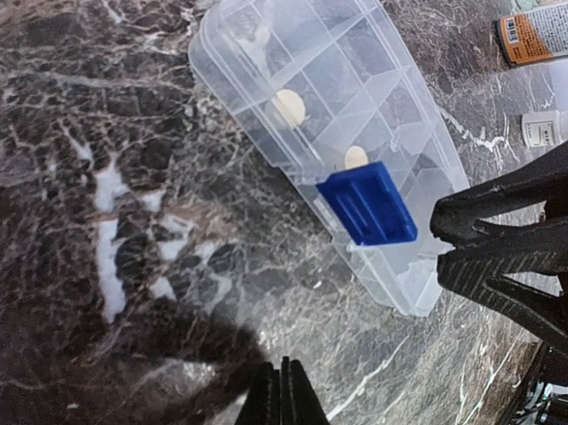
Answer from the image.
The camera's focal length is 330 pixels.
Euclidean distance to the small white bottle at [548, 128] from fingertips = 31.5 centimeters
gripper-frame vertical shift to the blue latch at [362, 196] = 5.5 centimeters up
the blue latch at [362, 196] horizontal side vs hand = Right
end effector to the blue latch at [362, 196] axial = 1.1 centimeters
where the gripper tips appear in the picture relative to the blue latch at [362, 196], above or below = Below
